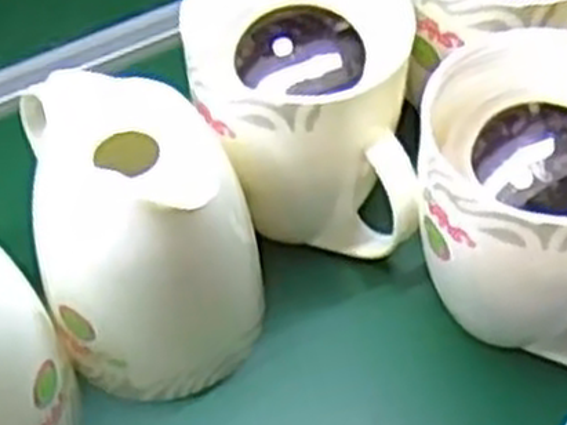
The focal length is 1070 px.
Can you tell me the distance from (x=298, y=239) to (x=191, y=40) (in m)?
0.19

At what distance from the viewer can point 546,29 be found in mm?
688

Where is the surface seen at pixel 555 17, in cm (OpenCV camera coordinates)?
(18.0, -12.9, 70.8)

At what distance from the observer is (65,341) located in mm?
714

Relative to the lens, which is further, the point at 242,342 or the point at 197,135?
the point at 242,342

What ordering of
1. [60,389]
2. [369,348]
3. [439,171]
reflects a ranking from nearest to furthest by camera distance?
[439,171] < [60,389] < [369,348]

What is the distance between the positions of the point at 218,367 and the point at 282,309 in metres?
0.07

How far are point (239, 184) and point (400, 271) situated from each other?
0.558 ft

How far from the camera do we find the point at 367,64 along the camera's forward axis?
2.329ft

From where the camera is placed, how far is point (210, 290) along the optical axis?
0.69 meters

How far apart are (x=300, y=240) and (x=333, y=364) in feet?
0.34

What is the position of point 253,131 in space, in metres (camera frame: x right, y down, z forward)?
(-0.019, -0.052, 0.686)

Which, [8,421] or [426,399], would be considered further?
[426,399]

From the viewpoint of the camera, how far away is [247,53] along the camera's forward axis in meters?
0.75

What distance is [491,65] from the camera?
676 mm

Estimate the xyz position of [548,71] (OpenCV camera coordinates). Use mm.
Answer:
(168, -90, 677)

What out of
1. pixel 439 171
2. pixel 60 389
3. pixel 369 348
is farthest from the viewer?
pixel 369 348

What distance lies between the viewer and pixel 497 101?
67.5cm

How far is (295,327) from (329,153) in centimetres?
14.0

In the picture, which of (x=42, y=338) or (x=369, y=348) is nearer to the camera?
(x=42, y=338)

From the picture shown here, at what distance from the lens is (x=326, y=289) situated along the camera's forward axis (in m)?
0.80

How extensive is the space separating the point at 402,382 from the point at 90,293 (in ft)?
0.74

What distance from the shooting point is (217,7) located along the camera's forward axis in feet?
2.30
